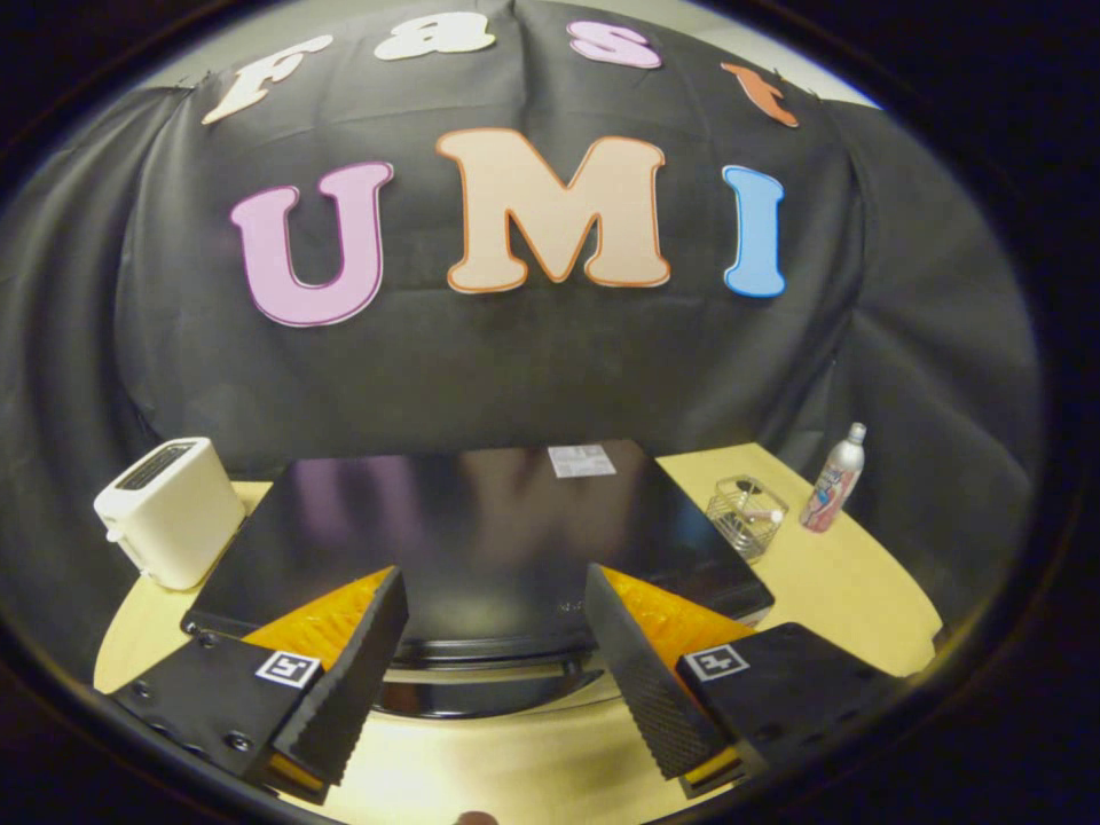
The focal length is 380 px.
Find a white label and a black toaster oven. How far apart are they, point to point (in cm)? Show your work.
White label: at (580, 461), depth ≈ 31.8 cm
Black toaster oven: at (470, 516), depth ≈ 25.1 cm
Gap in the image plane ≈ 9.6 cm
Depth gap = 31.8 − 25.1 = 6.7 cm
Straight-line distance = √(gap in the image plane² + depth gap²) = √(9.6² + 6.7²) = 11.7 cm
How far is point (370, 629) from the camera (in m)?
0.096
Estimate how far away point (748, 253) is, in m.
0.534
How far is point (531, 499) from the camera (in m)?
0.268
